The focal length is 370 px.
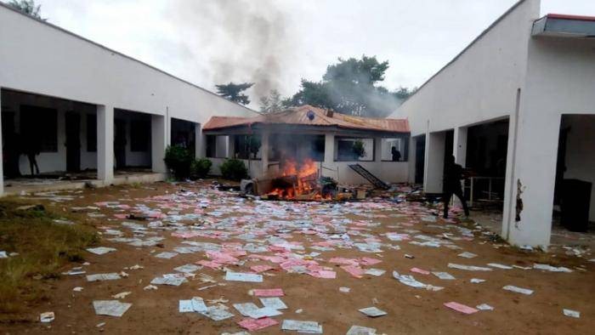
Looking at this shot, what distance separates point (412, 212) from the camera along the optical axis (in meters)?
10.2

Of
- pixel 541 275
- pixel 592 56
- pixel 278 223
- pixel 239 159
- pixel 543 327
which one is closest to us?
pixel 543 327

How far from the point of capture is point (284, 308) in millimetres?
3711

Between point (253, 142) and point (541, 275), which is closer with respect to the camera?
point (541, 275)

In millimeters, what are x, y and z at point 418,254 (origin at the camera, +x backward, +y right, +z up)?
(-6027, 1968, -1415)

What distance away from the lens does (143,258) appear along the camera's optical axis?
199 inches

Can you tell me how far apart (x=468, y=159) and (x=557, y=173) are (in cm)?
558

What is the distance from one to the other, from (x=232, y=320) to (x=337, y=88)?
112 feet

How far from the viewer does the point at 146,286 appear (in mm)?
4066

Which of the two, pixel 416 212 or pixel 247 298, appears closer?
pixel 247 298

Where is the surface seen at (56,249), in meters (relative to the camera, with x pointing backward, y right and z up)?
(-4.74, -3.08, -1.05)

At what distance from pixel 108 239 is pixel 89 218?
1.60m

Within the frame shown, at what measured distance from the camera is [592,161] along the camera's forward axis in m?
8.91

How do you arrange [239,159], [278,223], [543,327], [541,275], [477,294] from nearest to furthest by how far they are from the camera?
[543,327]
[477,294]
[541,275]
[278,223]
[239,159]

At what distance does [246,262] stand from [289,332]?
2044 mm

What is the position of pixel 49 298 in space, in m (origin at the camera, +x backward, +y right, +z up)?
(-3.59, -2.40, -1.26)

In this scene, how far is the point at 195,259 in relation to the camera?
5164 mm

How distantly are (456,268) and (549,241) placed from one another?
2542 millimetres

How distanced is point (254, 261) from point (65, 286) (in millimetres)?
2259

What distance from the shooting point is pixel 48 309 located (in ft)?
11.1

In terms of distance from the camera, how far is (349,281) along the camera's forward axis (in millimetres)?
4598

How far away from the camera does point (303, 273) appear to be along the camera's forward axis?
4801mm
